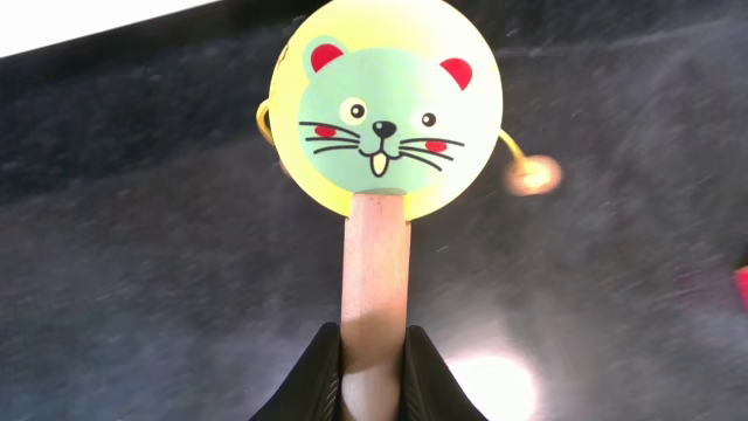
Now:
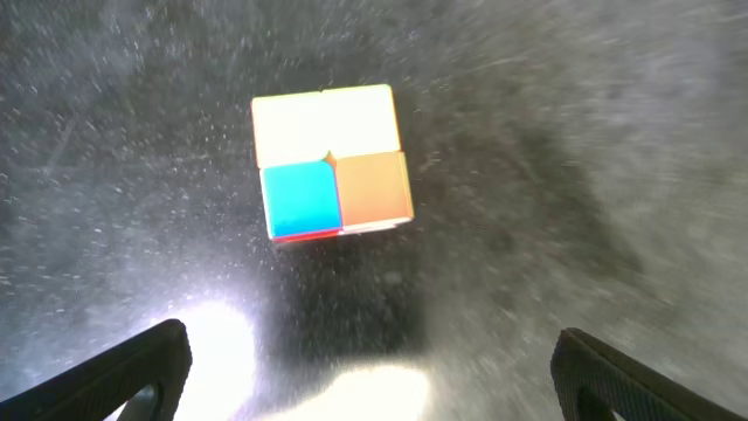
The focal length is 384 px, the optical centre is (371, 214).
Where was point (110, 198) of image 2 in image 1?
[626, 320]
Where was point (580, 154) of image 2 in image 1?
out of view
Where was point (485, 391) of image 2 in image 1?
out of view
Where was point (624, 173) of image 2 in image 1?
out of view
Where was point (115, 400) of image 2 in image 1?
on the gripper
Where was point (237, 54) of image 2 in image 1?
[690, 184]
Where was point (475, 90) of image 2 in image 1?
out of view
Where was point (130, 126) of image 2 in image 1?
[624, 259]
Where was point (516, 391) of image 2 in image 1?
out of view
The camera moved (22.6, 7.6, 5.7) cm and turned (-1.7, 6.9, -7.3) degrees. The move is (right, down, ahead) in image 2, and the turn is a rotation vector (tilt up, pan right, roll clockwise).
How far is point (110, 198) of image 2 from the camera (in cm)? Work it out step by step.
Same point in image 1: (626, 320)
Lens distortion: small
Without the rotation = (626, 320) rotated by (1.7, -6.9, 7.3) degrees = (549, 328)
Parallax in x = 549 - 110 = 439 px
Pixels from centre = 549 - 371 = 178 px
Depth = (focal length · move right - pixels from centre · move ahead) / parallax = (384 · 22.6 - 178 · 5.7) / 439 = (8678.4 - 1014.6) / 439 = 7663.8 / 439 = 17.5 cm
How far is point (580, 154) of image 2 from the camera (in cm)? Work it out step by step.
Same point in image 1: out of view, so can't triangulate
Depth ≈ 20.0 cm
